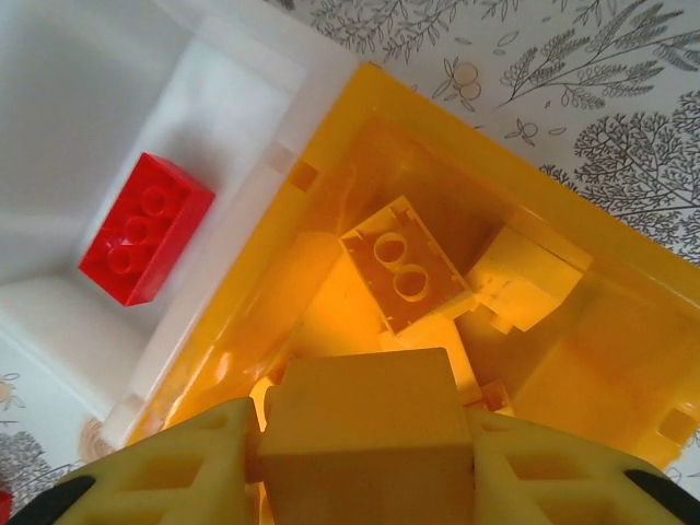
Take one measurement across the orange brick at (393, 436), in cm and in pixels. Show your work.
Real size ≈ 3.6 cm
Endpoints: (263, 436), (471, 436)
Size in the image = 471 - 263 = 208 px
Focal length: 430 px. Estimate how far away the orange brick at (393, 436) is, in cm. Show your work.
Depth = focal length * real size / size in the image = 430 * 3.6 / 208 = 7.4 cm
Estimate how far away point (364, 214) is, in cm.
18.2
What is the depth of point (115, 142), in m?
0.203
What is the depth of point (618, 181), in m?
0.173
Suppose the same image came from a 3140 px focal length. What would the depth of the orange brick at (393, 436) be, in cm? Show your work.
Depth = focal length * real size / size in the image = 3140 * 3.6 / 208 = 54.3 cm
